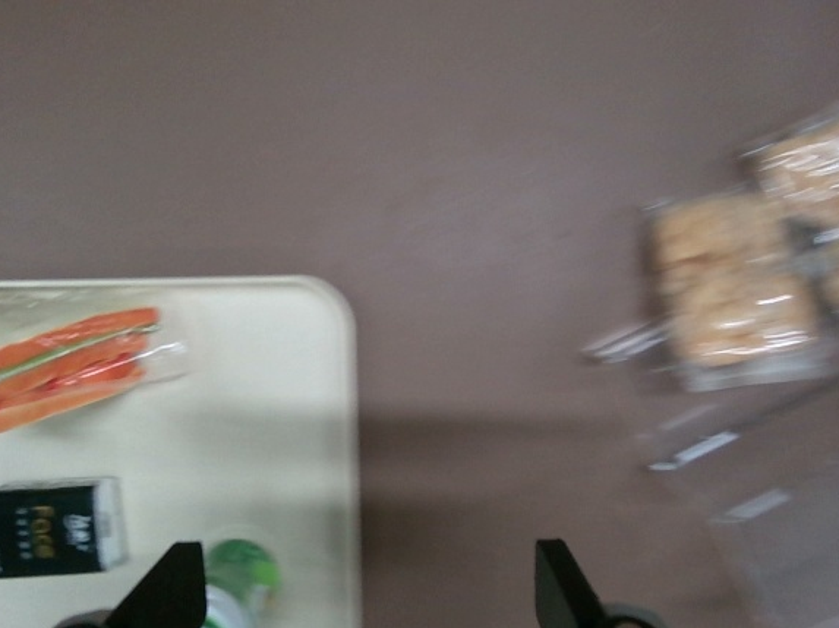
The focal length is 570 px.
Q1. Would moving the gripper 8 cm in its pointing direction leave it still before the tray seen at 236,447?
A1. yes

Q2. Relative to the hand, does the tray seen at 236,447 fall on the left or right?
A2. left

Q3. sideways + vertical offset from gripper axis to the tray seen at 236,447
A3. 10.2 cm to the left, 3.3 cm down

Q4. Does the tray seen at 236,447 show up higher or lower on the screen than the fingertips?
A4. higher

